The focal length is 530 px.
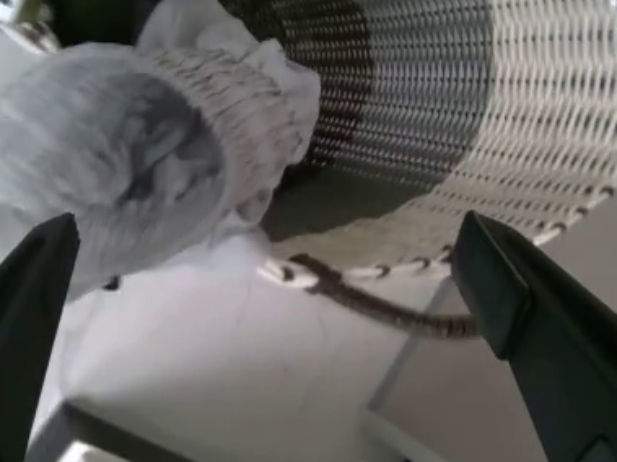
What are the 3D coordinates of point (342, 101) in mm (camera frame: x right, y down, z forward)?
(42, -169, 708)

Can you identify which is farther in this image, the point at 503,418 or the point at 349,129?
the point at 503,418

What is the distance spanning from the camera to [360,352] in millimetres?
1049

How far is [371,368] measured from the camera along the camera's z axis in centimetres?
108.1

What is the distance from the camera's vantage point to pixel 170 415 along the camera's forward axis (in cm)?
81.5

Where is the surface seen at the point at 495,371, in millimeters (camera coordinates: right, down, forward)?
(333, 255, 1002)

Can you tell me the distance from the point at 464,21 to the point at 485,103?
8.7 cm

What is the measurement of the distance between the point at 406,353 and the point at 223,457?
42.4 cm

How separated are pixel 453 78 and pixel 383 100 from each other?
0.094 meters

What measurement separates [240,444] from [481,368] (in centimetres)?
46.3

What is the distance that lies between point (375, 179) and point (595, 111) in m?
0.214

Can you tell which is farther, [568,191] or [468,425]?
[468,425]

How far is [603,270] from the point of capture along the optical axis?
0.996 m

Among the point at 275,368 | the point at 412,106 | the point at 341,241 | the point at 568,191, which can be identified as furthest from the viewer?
the point at 275,368

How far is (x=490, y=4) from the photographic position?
535mm

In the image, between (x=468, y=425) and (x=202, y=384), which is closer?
(x=202, y=384)

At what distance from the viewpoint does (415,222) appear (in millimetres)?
492

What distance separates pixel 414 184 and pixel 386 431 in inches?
25.05

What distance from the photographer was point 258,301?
871 mm

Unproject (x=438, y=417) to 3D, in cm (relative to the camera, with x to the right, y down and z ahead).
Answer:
(23.8, 34.7, 101.6)

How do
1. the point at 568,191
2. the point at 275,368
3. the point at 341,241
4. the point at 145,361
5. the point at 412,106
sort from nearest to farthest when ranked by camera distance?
the point at 341,241 < the point at 568,191 < the point at 412,106 < the point at 145,361 < the point at 275,368

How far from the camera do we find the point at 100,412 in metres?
0.737

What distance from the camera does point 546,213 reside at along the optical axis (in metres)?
0.474
